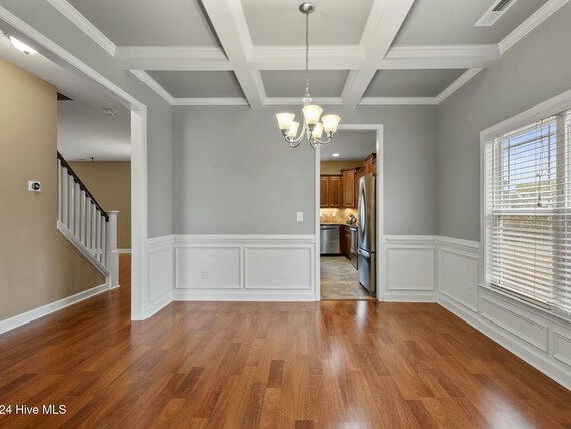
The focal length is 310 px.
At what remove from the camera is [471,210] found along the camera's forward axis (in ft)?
10.8

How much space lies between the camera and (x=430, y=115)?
13.5 feet

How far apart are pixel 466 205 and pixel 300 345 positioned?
238cm

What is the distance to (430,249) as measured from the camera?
162 inches

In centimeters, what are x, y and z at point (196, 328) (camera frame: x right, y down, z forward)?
(-93, 119, 326)

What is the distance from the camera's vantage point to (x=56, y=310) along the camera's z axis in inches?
153

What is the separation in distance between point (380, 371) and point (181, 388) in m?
1.45

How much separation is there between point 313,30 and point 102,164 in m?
8.75

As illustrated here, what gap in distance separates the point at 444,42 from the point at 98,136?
20.9 feet

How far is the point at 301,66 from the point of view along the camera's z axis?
3.00 meters

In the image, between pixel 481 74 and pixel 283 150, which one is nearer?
pixel 481 74

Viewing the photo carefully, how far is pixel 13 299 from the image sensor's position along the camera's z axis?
3.35m

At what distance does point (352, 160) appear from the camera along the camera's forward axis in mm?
8850

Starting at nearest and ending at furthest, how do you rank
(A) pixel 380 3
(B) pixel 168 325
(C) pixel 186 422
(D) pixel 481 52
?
1. (C) pixel 186 422
2. (A) pixel 380 3
3. (D) pixel 481 52
4. (B) pixel 168 325

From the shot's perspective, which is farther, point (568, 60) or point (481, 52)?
point (481, 52)

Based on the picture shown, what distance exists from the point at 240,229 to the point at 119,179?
263 inches

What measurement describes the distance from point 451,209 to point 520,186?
44.7 inches

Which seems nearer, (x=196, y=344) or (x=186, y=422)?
(x=186, y=422)

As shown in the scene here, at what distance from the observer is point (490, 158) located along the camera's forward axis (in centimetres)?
300

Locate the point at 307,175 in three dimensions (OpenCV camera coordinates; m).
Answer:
(0.31, -0.54, 4.22)

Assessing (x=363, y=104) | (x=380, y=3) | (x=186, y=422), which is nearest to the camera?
(x=186, y=422)

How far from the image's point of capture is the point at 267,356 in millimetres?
2587

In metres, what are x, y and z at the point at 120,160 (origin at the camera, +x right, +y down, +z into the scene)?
(-4.79, -1.58, 9.14)
